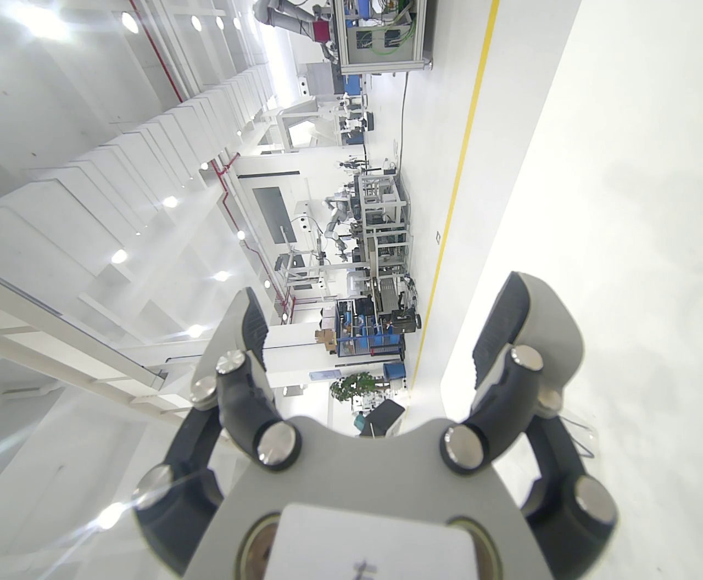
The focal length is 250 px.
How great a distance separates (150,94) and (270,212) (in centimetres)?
293.8

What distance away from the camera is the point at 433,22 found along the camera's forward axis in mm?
2377

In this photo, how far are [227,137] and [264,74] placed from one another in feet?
7.057

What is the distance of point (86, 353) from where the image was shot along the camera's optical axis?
133.48 inches

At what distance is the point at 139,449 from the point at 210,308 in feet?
8.754

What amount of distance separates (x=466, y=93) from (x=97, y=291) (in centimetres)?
519.2

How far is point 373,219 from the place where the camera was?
414.2 cm

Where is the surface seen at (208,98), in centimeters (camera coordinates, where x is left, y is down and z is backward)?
(272.6, -288.8, -406.8)

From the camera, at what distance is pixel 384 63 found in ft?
8.066

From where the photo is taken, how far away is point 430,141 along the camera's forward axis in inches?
107.82

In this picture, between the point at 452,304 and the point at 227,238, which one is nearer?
the point at 452,304

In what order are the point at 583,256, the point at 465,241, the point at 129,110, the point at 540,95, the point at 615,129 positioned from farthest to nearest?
the point at 129,110 > the point at 465,241 > the point at 540,95 > the point at 583,256 > the point at 615,129

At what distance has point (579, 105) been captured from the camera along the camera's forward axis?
24.5 cm

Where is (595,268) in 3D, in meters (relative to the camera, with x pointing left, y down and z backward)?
(-0.219, -0.003, -0.240)

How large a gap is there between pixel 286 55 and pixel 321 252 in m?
4.639

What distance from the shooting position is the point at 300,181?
612.5 centimetres

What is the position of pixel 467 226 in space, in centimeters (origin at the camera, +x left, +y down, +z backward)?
(-81.9, -38.7, -210.2)

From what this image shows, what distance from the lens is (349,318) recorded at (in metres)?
5.536

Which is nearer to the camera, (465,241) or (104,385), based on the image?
(465,241)

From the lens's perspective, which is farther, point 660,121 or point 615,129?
point 615,129

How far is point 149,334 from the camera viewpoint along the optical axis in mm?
4249

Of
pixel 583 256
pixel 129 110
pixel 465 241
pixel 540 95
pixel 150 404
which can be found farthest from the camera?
pixel 150 404

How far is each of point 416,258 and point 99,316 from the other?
15.615ft
